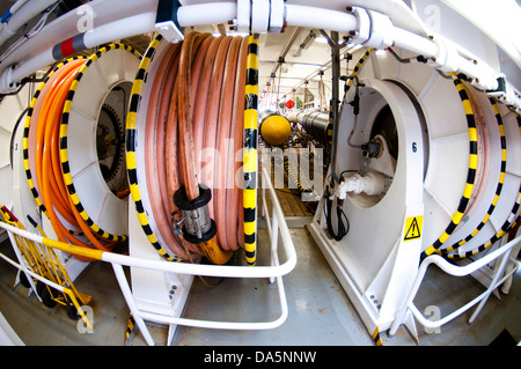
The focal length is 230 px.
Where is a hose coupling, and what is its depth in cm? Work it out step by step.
Location: (196, 215)
Edge pixels: (183, 186), (200, 242)
Size in pixels = sqrt((200 - 183)**2 + (242 - 186)**2) = 59 px
Actual size ~ 45.7 cm
Distance = focal length * actual size / size in pixels = 230 * 45.7 / 59 = 178.2 cm
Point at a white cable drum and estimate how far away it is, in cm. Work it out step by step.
Location: (140, 144)
Edge pixels: (149, 49), (159, 245)
Size in pixels = sqrt((159 - 149)**2 + (245 - 49)**2) = 196 px
Actual size ~ 166.5 cm
Distance = focal length * actual size / size in pixels = 230 * 166.5 / 196 = 195.4 cm
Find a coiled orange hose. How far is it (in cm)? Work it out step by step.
Location: (198, 134)
Edge pixels: (193, 252), (200, 35)
Size in pixels = sqrt((200 - 193)**2 + (252 - 35)**2) = 217 px
Actual size ~ 181.9 cm
Distance = focal length * actual size / size in pixels = 230 * 181.9 / 217 = 192.8 cm
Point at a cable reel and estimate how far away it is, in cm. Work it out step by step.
Location: (79, 146)
Edge pixels: (74, 243), (83, 58)
Size in pixels = sqrt((83 - 74)**2 + (243 - 58)**2) = 185 px
Actual size ~ 219.0 cm
Distance = focal length * actual size / size in pixels = 230 * 219.0 / 185 = 272.3 cm
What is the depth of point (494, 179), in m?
2.40
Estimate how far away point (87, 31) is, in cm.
134.1
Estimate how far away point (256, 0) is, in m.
1.13
